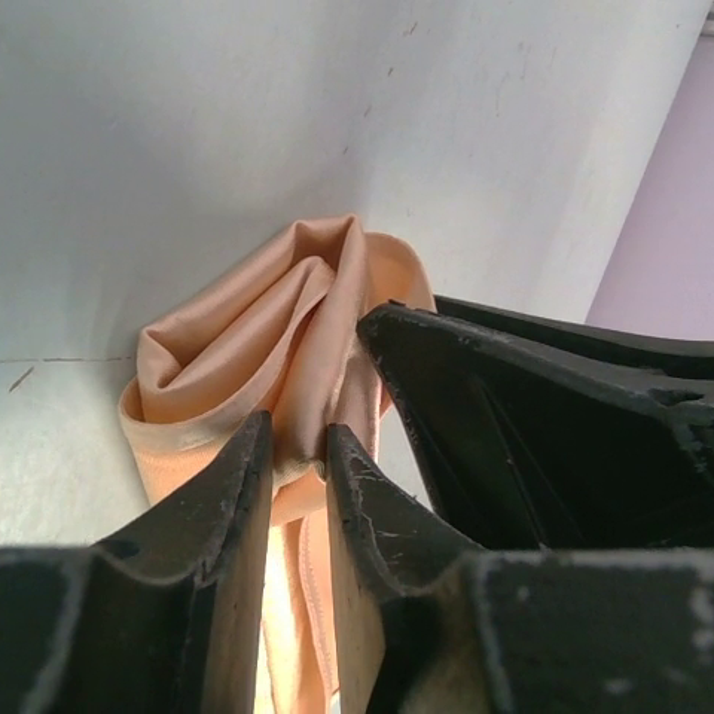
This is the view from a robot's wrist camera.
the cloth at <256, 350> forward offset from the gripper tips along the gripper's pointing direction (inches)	0.7
